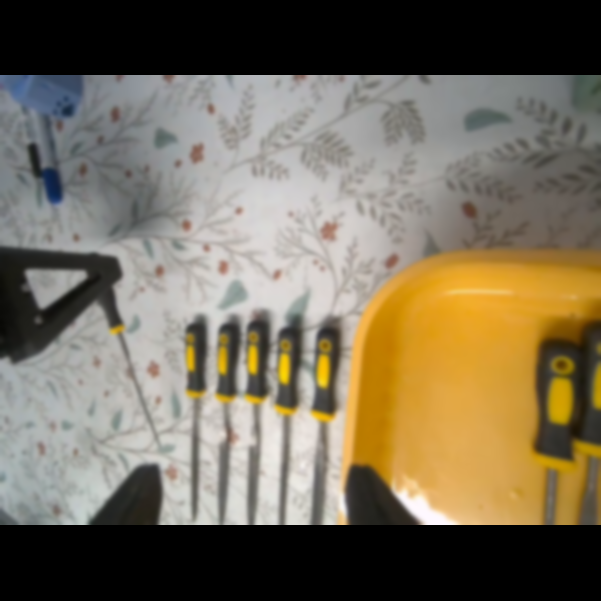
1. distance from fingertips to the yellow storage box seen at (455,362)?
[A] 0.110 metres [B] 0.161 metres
[B]
